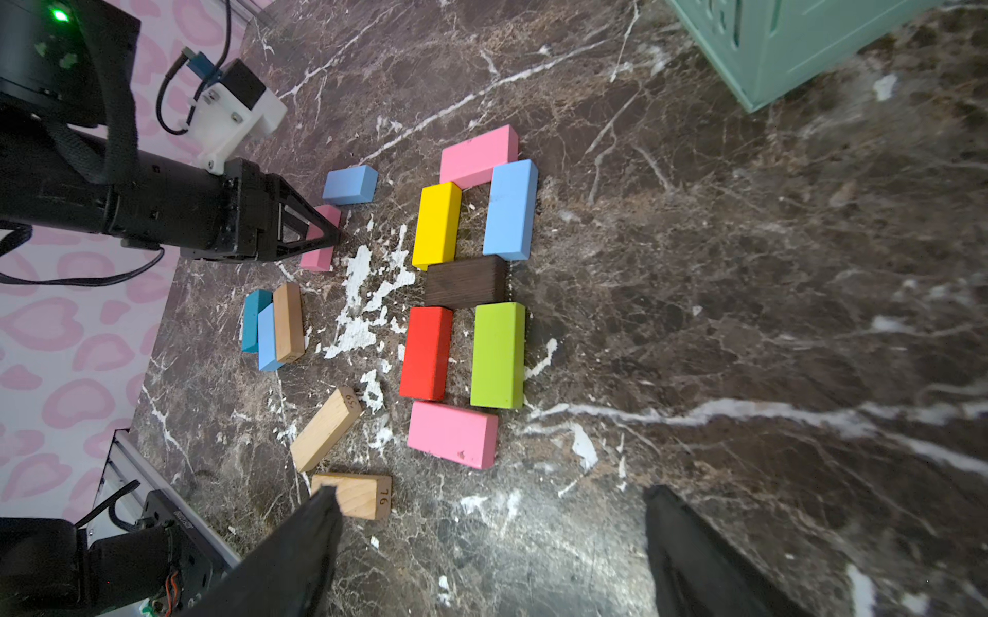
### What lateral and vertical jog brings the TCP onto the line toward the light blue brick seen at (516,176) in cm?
right: 1.6, up: 5.9

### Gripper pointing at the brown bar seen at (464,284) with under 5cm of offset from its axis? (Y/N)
Y

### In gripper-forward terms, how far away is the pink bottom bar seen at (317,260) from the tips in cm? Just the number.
25.8

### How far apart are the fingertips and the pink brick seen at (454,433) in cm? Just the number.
12.7

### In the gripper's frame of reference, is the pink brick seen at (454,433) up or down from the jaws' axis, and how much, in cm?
down: 7.5

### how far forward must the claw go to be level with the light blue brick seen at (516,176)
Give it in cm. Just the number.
18.2

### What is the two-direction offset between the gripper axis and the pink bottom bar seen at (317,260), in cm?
left: 17.1, down: 2.3

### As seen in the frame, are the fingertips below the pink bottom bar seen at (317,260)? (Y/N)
Y

